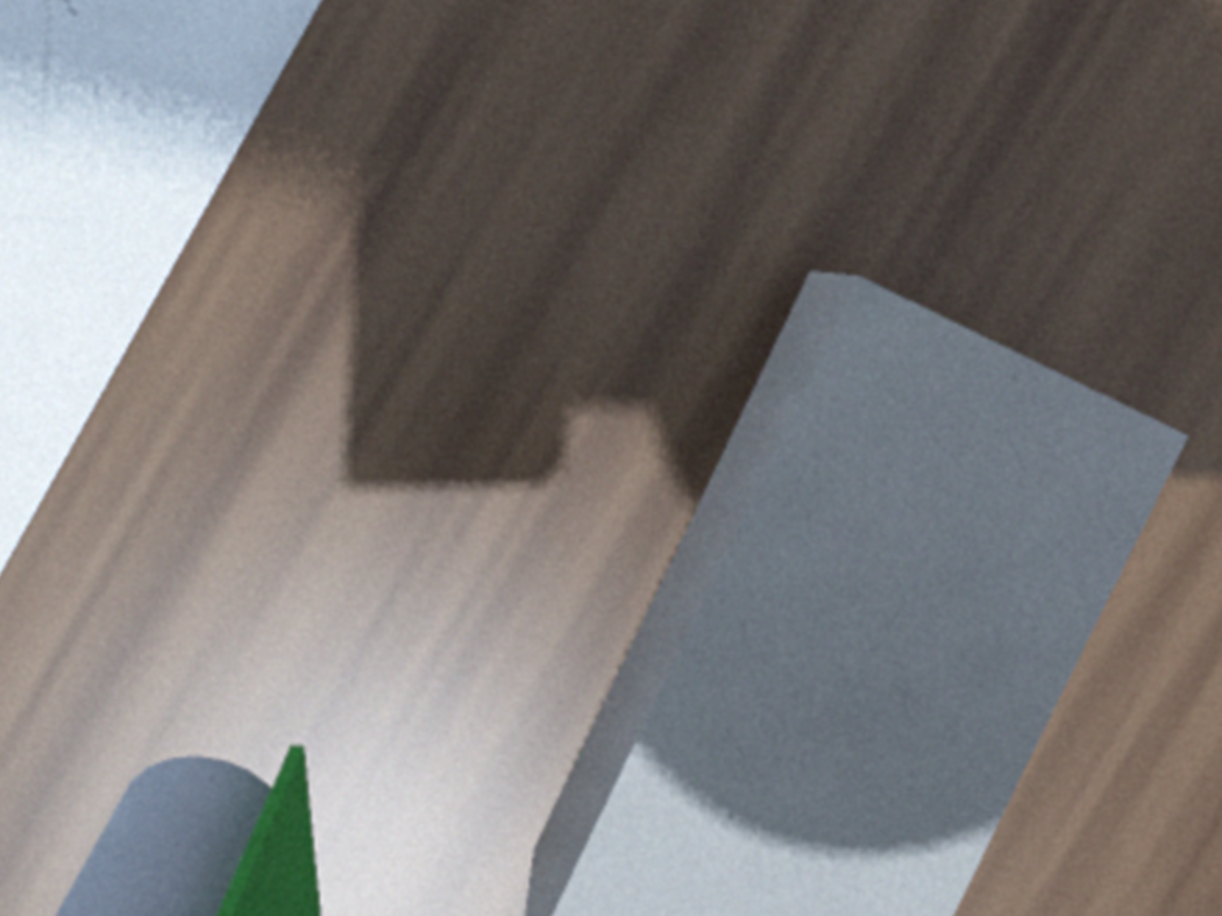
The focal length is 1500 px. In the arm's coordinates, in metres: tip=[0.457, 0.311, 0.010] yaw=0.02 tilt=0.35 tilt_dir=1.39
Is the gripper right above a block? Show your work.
Block: pixel (836, 677)
Where the gripper would land: (737, 734)
Error right in the image ≈ 0.010 m
Error up in the image ≈ 0.006 m
Image right, in the arm's axes = (cos(yaw), sin(yaw)) = (cos(0.02), sin(0.02)) = (1.000, 0.020)
Image up, in the arm's axes = (-sin(yaw), cos(yaw)) = (-0.020, 1.000)
Move = error right × image right + error up × image up = 0.010 × (1.000, 0.020) + 0.006 × (-0.020, 1.000) = (0.010, 0.006) m
New position = tip + move = (0.457, 0.311) + (0.010, 0.006) = (0.467, 0.317) m
Length of the move = √(0.010² + 0.006²) = 0.012 m
Lined up (within 0.02 m)? 0.012 < 0.02, so yes
